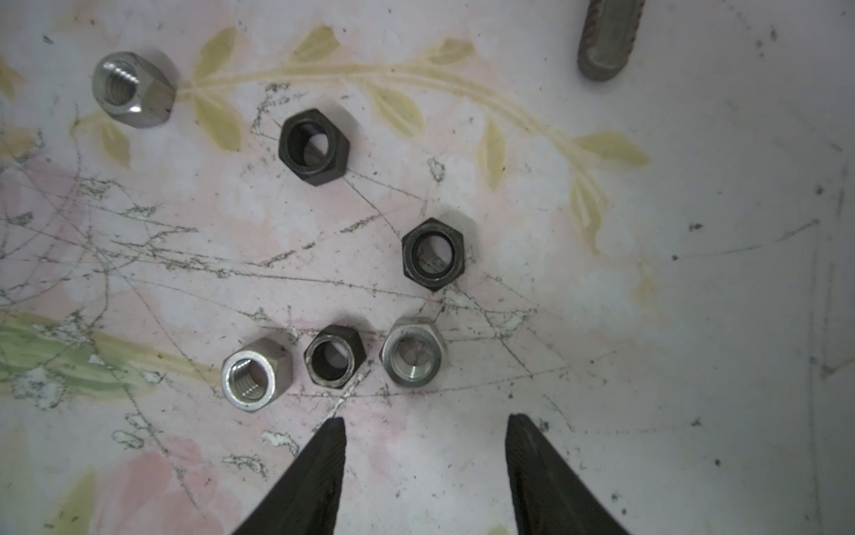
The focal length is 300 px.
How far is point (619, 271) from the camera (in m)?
0.120
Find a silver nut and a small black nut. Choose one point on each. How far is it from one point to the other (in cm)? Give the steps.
Silver nut: pixel (132, 90), depth ~ 12.6 cm
Small black nut: pixel (334, 355), depth ~ 12.7 cm
Offset in the image plane ~ 13.5 cm
Depth offset = 12.7 - 12.6 = 0.1 cm
Straight-line distance = sqrt(offset in the image plane**2 + depth offset**2) = sqrt(13.5**2 + 0.1**2) = 13.5 cm
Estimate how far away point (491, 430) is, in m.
0.124
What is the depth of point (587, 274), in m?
0.120
